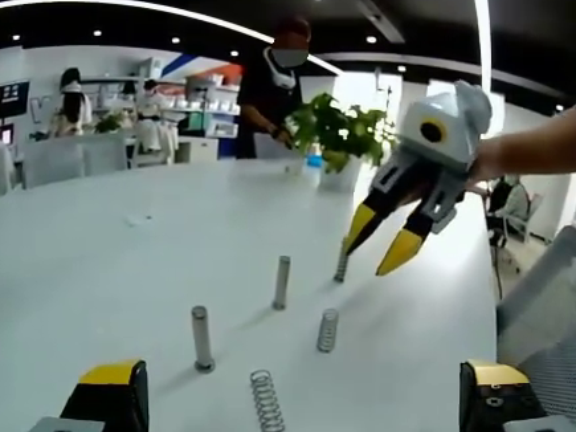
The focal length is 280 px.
Prompt: distance from camera to the surface at <277, 143>?
(A) 3.1m
(B) 1.5m
(C) 0.7m
Response: B

Prompt: From where this photo was taken, how far away is the surface at <449, 317>?
(A) 0.2m
(B) 0.3m
Response: B

Prompt: What distance is the surface at <134, 133> from the camera at?
(A) 2.4m
(B) 4.7m
(C) 1.3m
(D) 0.7m
Response: A

Prompt: Tell me how far into the scene the surface at <127, 101> sits, measured from the camera.
(A) 0.8m
(B) 3.8m
(C) 8.3m
(D) 1.7m
Response: B

Prompt: Tell me how far into the scene the surface at <144, 219> sits, measured from the camera.
(A) 0.2m
(B) 0.1m
(C) 0.5m
Response: C

Prompt: Can you tell if the surface at <298, 338> is more than 0.4m away from the camera?
(A) Yes
(B) No
Response: B

Prompt: Distance of the surface at <127, 101> relative to the surface at <298, 338>?
(A) 4.9m
(B) 14.9m
(C) 8.5m
(D) 26.0m
Response: A

Prompt: what depth is the surface at <88, 126> at
(A) 2.6m
(B) 1.8m
Response: B

